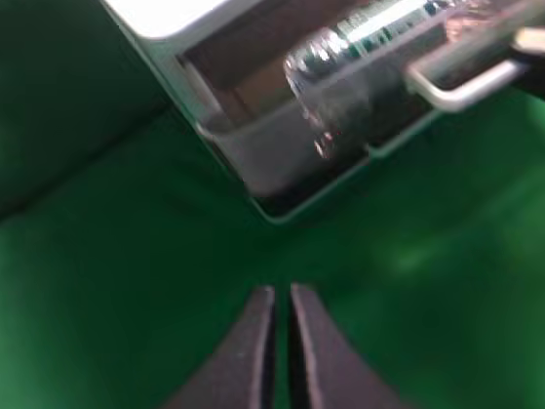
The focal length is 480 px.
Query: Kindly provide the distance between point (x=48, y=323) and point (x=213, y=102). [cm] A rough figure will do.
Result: 36 centimetres.
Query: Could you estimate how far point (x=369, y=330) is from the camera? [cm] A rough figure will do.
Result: 46 centimetres.
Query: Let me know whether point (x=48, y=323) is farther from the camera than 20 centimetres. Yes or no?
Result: Yes.
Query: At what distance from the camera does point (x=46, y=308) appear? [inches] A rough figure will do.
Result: 22 inches.
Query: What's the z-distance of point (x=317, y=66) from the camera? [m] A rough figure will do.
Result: 0.34 metres.
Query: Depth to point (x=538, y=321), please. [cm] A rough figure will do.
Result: 43 centimetres.
